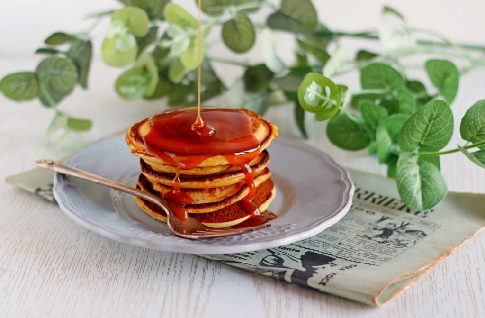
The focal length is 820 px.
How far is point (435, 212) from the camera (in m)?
0.585
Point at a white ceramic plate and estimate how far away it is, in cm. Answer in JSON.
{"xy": [126, 222], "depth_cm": 53.7}
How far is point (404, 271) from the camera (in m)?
0.506
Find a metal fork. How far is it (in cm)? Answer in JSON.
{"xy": [172, 219], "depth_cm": 53.2}
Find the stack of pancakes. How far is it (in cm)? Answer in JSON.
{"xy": [207, 179], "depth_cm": 54.3}
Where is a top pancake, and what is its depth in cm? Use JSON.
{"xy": [212, 161], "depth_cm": 53.9}
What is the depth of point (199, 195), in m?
0.550
